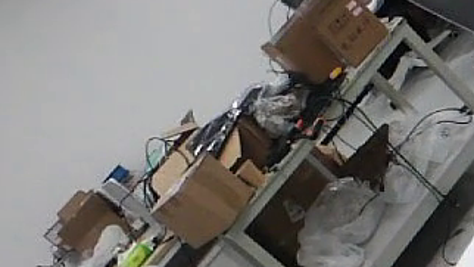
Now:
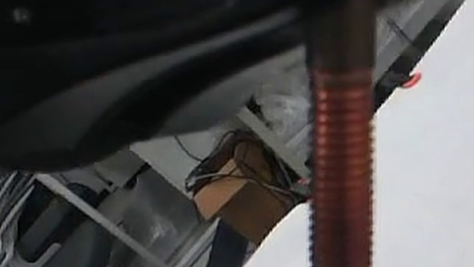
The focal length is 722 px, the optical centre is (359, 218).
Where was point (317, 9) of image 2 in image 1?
moved
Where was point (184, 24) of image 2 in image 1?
moved
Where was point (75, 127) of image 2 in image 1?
moved
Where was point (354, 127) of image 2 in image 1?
moved
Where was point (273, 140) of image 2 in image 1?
out of view
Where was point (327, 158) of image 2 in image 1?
moved
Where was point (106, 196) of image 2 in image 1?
out of view
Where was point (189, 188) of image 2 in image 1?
out of view
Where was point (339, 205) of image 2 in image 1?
moved
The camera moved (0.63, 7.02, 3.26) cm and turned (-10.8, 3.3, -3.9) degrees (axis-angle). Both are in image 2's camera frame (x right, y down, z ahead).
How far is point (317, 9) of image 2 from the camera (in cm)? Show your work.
In image 1: it moved, so can't triangulate
Depth by eye ≈ 9.5 cm
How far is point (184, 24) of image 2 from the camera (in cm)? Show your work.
In image 1: it moved, so can't triangulate
Depth by eye ≈ 10.2 cm
